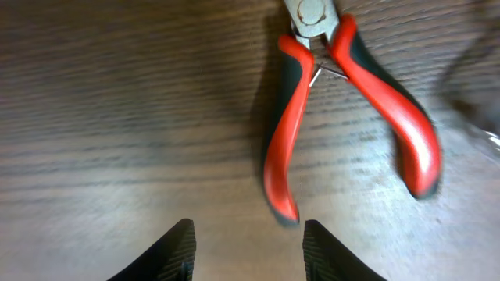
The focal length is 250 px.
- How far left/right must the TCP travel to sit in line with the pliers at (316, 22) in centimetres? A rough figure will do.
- 2 centimeters right.
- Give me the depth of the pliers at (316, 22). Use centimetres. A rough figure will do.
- Approx. 7 centimeters.
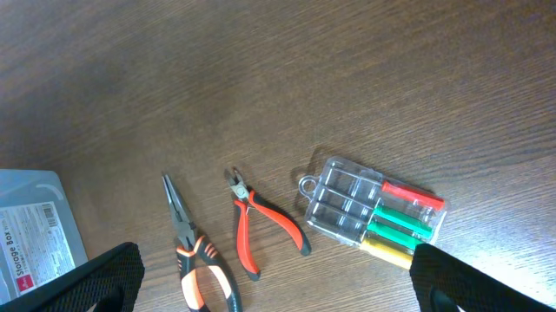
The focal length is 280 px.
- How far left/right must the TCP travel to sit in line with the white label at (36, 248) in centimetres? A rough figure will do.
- 23 centimeters left.
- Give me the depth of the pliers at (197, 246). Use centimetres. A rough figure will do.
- Approx. 28 centimeters.
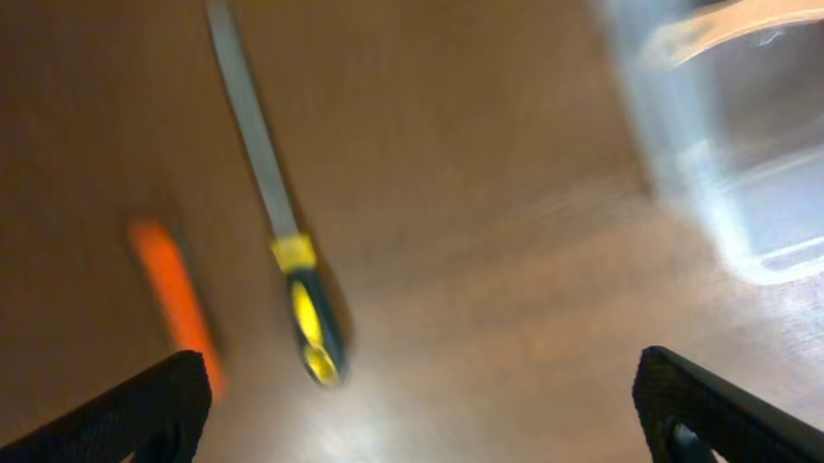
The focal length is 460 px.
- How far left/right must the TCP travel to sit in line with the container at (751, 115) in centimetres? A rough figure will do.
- 21 centimeters right.
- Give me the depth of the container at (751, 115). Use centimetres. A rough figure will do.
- Approx. 28 centimeters.
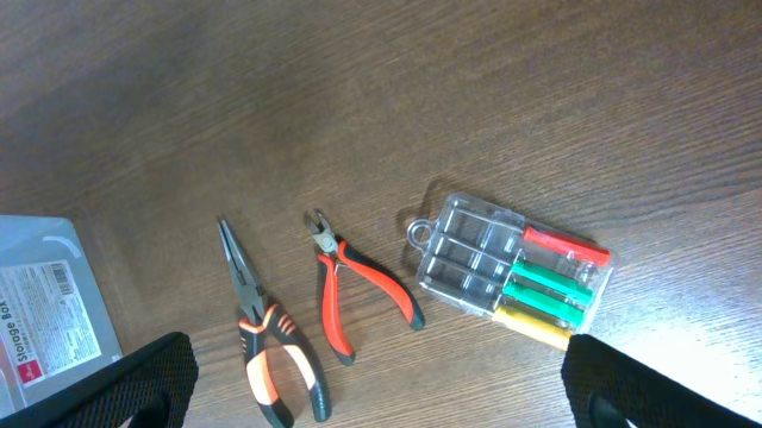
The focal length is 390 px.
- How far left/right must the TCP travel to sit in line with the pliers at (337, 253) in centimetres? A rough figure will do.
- 3 centimeters left.
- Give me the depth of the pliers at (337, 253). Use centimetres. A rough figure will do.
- Approx. 28 centimeters.
